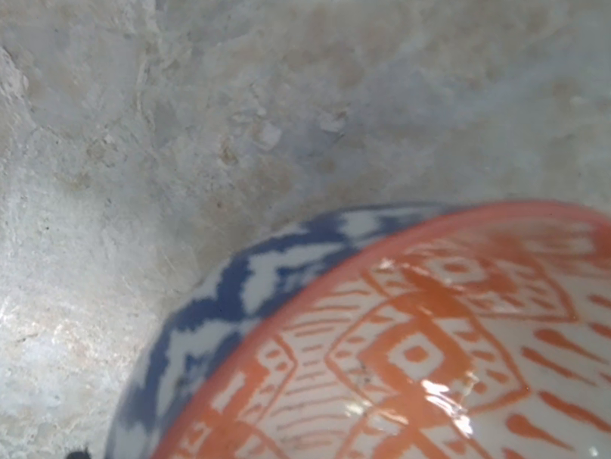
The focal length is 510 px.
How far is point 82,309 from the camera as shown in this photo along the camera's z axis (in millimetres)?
145

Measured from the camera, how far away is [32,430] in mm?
152

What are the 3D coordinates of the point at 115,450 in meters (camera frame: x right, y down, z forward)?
(-0.027, 0.031, 0.073)

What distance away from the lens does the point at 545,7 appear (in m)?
0.15

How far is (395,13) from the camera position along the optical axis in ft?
0.47

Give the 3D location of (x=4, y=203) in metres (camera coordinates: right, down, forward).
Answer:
(-0.086, -0.006, 0.131)

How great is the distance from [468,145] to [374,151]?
0.076 ft

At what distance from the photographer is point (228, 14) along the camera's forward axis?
133 millimetres

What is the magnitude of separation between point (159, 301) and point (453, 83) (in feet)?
0.32

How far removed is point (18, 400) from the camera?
0.15 meters

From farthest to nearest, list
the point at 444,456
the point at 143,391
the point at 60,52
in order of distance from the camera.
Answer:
the point at 444,456
the point at 60,52
the point at 143,391

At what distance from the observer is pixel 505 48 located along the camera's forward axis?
153 mm

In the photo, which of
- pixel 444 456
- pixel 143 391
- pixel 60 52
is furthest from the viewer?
pixel 444 456

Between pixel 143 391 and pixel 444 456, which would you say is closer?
pixel 143 391

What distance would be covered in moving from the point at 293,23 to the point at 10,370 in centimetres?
12.8

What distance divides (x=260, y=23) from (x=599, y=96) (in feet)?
0.28

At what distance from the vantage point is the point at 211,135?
5.55 inches

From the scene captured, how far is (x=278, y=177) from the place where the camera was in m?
0.15

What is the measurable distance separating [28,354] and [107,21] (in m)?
0.10

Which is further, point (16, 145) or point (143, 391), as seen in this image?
point (16, 145)

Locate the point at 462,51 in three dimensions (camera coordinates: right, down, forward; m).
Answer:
(0.036, -0.043, 0.151)

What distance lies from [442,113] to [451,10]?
0.02 m

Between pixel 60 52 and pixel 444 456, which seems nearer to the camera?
pixel 60 52
